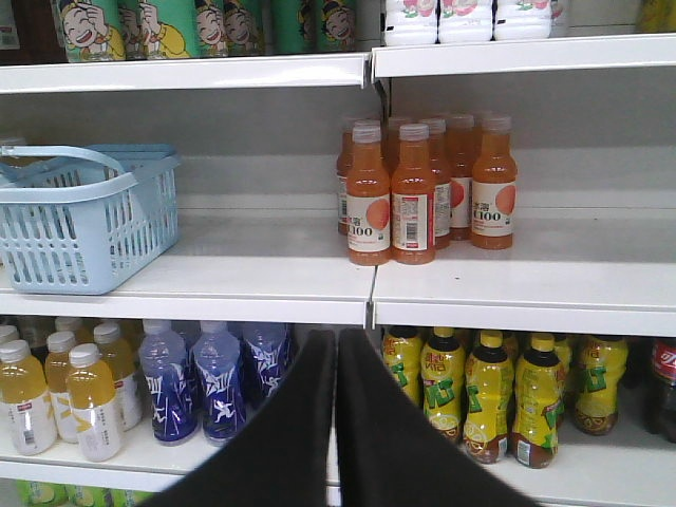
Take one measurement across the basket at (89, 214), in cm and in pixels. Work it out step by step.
True size: about 19.3 cm
Opposite edges: (89, 147), (89, 294)
Size in pixels = 294 - 147 = 147 px
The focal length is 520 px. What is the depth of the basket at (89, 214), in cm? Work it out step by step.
Distance from the camera = focal length * true size / size in pixels = 520 * 19.3 / 147 = 68.3 cm
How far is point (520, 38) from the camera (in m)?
0.60
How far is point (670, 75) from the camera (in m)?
0.82
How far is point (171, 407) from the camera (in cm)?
83.7
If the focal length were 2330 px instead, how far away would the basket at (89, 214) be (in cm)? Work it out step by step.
Distance from the camera = focal length * true size / size in pixels = 2330 * 19.3 / 147 = 305.9 cm
